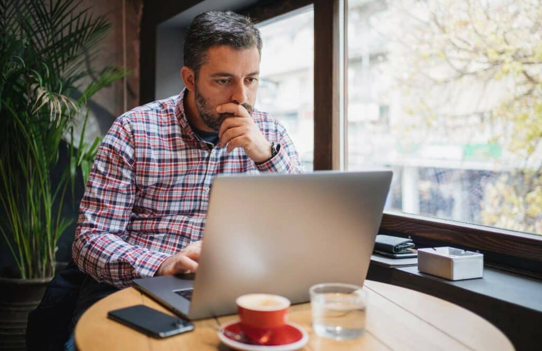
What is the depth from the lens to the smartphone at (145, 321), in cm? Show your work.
Opposite edges: (107, 314), (194, 327)
Real span across the view ≈ 15.5 cm
Apparent span = √((194 - 107)² + (327 - 314)²) = 88 px
Focal length ≈ 510 px
Distance from the camera = focal length × real span / apparent span = 510 × 15.5 / 88 = 89.8 cm
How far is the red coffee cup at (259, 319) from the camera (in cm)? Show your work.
Opposite edges: (235, 303), (290, 303)
Real span across the view ≈ 8.5 cm
Apparent span = 290 - 235 = 55 px
Distance from the camera = focal length × real span / apparent span = 510 × 8.5 / 55 = 78.8 cm
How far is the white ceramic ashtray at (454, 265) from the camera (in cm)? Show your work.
Opposite edges: (417, 261), (483, 266)
Real span across the view ≈ 19.2 cm
Apparent span = √((483 - 417)² + (266 - 261)²) = 66 px
Distance from the camera = focal length × real span / apparent span = 510 × 19.2 / 66 = 148.4 cm
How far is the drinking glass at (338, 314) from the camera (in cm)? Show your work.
Opposite edges: (311, 309), (366, 309)
Real span across the view ≈ 9.2 cm
Apparent span = 366 - 311 = 55 px
Distance from the camera = focal length × real span / apparent span = 510 × 9.2 / 55 = 85.3 cm
